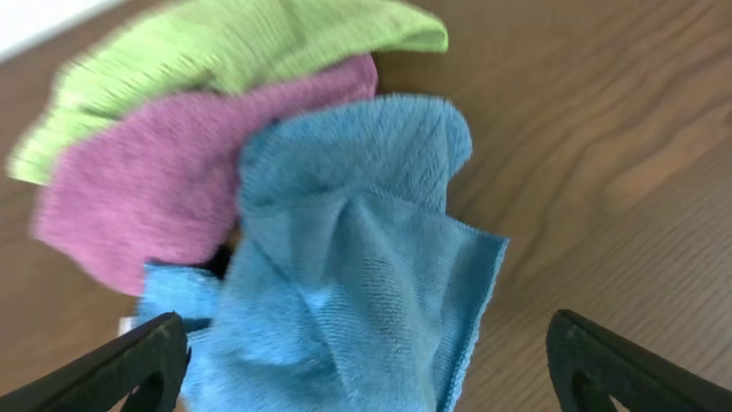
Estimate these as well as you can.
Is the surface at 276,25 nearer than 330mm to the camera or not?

Yes.

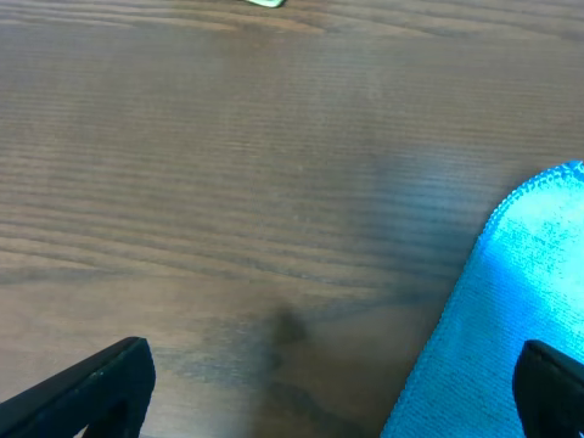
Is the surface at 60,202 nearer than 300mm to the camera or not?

Yes.

